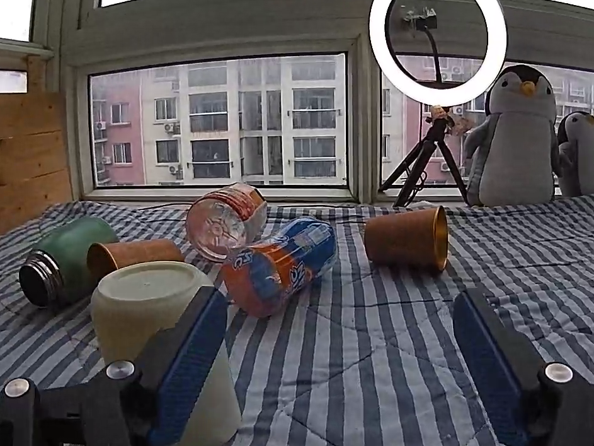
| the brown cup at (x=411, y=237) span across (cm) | 6.0 |
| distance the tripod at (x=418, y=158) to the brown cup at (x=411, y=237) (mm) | 302 |
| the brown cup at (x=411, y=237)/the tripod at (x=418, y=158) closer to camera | brown cup |
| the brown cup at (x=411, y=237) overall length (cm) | 9.8 |
